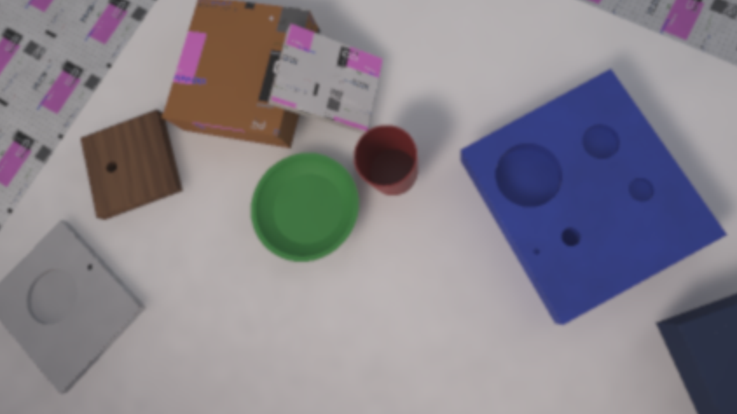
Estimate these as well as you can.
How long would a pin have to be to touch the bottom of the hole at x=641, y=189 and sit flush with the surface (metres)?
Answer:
~0.007 metres
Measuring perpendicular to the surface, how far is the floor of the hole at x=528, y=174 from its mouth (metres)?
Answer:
~0.017 metres
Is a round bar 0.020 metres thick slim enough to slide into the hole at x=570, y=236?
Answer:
No
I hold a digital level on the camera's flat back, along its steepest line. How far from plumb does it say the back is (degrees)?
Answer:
~76 degrees
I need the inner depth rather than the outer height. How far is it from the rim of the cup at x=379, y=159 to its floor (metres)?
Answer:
~0.051 metres
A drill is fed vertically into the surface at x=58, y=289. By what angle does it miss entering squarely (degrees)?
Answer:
~0 degrees
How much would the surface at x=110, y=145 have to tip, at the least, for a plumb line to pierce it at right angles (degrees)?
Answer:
~0 degrees
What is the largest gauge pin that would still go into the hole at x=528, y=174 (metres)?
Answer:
~0.050 metres
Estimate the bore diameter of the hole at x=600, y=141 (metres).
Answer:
~0.028 metres
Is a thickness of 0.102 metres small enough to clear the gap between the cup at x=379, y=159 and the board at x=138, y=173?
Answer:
Yes
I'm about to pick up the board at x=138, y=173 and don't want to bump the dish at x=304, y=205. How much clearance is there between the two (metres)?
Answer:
~0.069 metres
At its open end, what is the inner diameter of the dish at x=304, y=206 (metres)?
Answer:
~0.083 metres
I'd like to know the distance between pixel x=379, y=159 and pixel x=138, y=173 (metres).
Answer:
~0.210 metres
